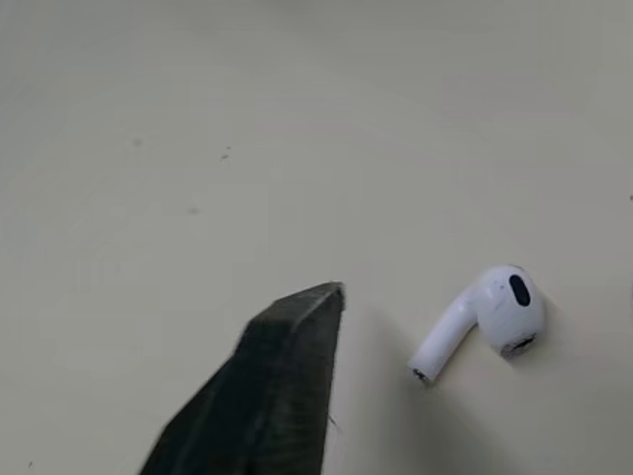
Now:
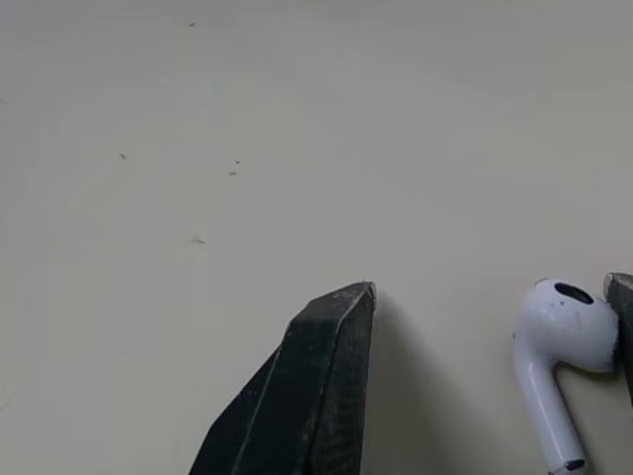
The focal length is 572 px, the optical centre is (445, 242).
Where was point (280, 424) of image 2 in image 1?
on the gripper
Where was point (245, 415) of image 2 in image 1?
on the gripper
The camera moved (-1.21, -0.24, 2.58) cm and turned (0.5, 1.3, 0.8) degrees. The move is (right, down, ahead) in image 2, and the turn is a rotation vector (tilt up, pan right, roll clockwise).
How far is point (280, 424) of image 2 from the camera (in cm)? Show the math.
Same point in image 1: it moves with the camera, so can't triangulate
Estimated depth ≈ 6.4 cm
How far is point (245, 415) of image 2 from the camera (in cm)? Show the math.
Same point in image 1: it moves with the camera, so can't triangulate
Estimated depth ≈ 6.7 cm
